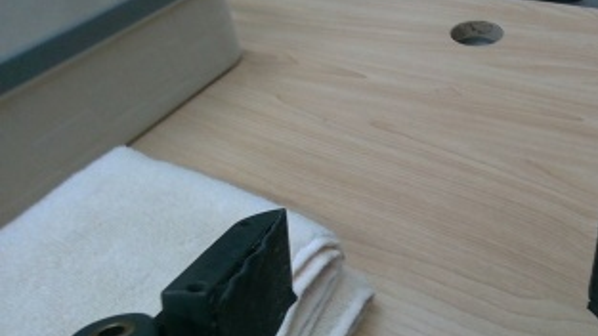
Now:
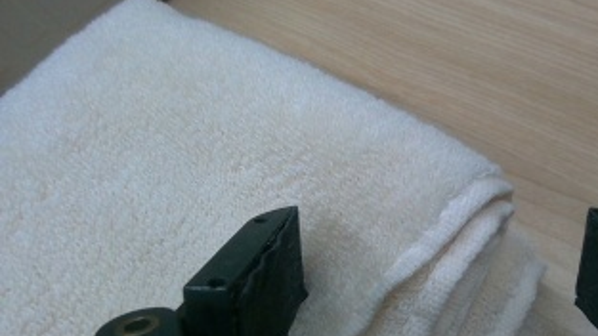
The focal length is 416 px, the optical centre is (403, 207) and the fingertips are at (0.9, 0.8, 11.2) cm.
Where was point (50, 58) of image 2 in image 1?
[62, 186]
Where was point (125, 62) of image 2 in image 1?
[115, 186]
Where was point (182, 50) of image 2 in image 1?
[151, 178]
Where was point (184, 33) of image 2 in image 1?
[153, 169]
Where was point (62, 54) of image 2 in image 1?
[71, 184]
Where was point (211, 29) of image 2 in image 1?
[170, 166]
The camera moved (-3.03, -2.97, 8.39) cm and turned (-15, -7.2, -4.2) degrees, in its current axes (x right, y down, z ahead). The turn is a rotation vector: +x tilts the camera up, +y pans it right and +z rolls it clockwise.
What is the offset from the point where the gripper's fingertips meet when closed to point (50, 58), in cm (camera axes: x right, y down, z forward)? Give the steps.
In image 1: (62, 186)
Lens distortion: small
Corrected for the turn = (62, 186) rotated by (15, 7.2, 4.2) degrees = (133, 57)
Parallax in x = 133 - 50 = 83 px
Pixels from centre = 133 - 403 = -270 px
Depth = (focal length · move right - pixels from centre · move ahead) / parallax = (416 · (-3.03) - (-270) · 8.39) / 83 = (-1260.48 - (-2265.3)) / 83 = 1004.82 / 83 = 12.1 cm
Right of the camera = (x - centre x) · depth / focal length = (50 - 403) · 12.1 / 416 = -10.3 cm
Down from the camera = (y - centre y) · depth / focal length = (58 - 207) · 12.1 / 416 = -4.3 cm
Offset = (right, down, depth) - fingertips = (-10.3, -4.3, 12.1) - (0.9, 0.8, 11.2) = (-11.2, -5.1, 0.9) cm
Between the fingers? no
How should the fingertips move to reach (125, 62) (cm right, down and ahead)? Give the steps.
In image 1: (115, 186)
Lens distortion: small
Corrected for the turn = (115, 186) rotated by (15, 7.2, 4.2) degrees = (180, 59)
Parallax in x = 180 - 125 = 55 px
Pixels from centre = 180 - 403 = -223 px
Depth = (focal length · move right - pixels from centre · move ahead) / parallax = (416 · (-3.03) - (-223) · 8.39) / 55 = (-1260.48 - (-1870.97)) / 55 = 610.49 / 55 = 11.1 cm
Right of the camera = (x - centre x) · depth / focal length = (125 - 403) · 11.1 / 416 = -7.4 cm
Down from the camera = (y - centre y) · depth / focal length = (62 - 207) · 11.1 / 416 = -3.9 cm
Offset = (right, down, depth) - fingertips = (-7.4, -3.9, 11.1) - (0.9, 0.8, 11.2) = (-8.3, -4.7, -0.1) cm
Between the fingers? no
